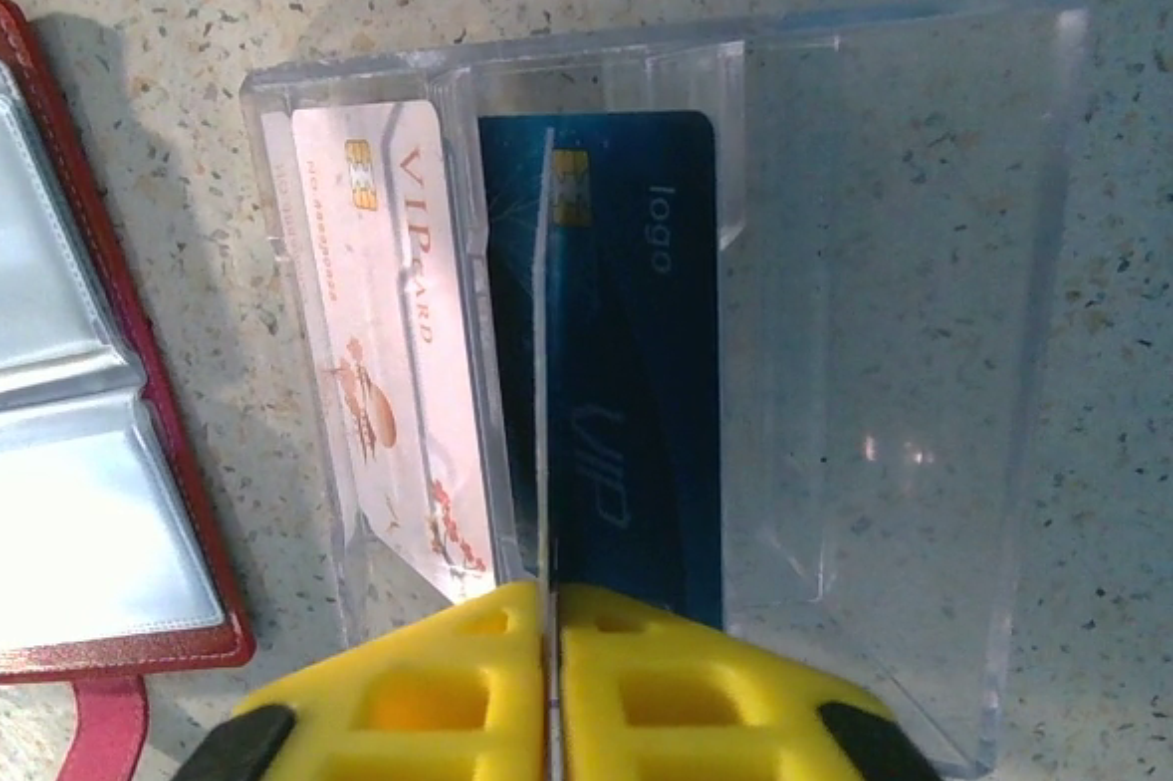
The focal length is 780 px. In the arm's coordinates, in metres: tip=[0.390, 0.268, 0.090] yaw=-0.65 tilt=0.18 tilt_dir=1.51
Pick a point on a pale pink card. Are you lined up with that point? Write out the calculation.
Pale pink card: pixel (387, 363)
Spot straight below the gripper: (566, 505)
Offset right in the image ~ -0.034 m
Offset up in the image ~ 0.015 m
Image right, in the arm's axes = (cos(yaw), sin(yaw)) = (cos(-0.65), sin(-0.65)) = (0.796, -0.605)
Image up, in the arm's axes = (-sin(yaw), cos(yaw)) = (0.605, 0.796)
Move = offset right * image right + offset up * image up = -0.034 * (0.796, -0.605) + 0.015 * (0.605, 0.796) = (-0.018, 0.033) m
Goal = tip + move = (0.390, 0.268) + (-0.018, 0.033) = (0.372, 0.301) m
Distance to move = sqrt((-0.018)**2 + 0.033**2) = 0.038 m
Lined up (within 0.02 m)? 0.038 >= 0.02, so no
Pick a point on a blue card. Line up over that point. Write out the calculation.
Blue card: pixel (636, 363)
Spot straight below the gripper: (566, 505)
Offset right in the image ~ 0.010 m
Offset up in the image ~ 0.024 m
Image right, in the arm's axes = (cos(yaw), sin(yaw)) = (cos(-0.65), sin(-0.65)) = (0.796, -0.605)
Image up, in the arm's axes = (-sin(yaw), cos(yaw)) = (0.605, 0.796)
Move = offset right * image right + offset up * image up = 0.010 * (0.796, -0.605) + 0.024 * (0.605, 0.796) = (0.022, 0.013) m
Goal = tip + move = (0.390, 0.268) + (0.022, 0.013) = (0.412, 0.281) m
Distance to move = sqrt(0.022**2 + 0.013**2) = 0.026 m
Lined up before moving (within 0.02 m)? 0.026 >= 0.02, so no
